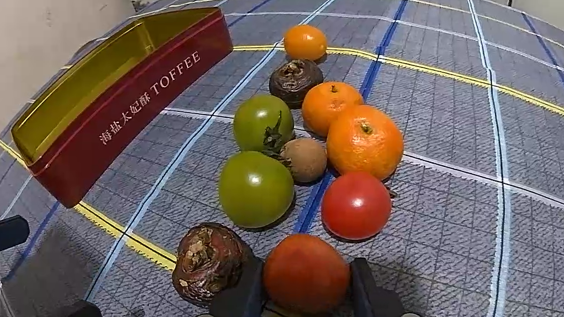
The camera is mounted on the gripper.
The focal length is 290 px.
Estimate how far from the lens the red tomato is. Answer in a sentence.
That's 12.0 cm.

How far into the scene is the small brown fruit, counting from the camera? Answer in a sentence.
Its depth is about 14.3 cm.

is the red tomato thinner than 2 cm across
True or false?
False.

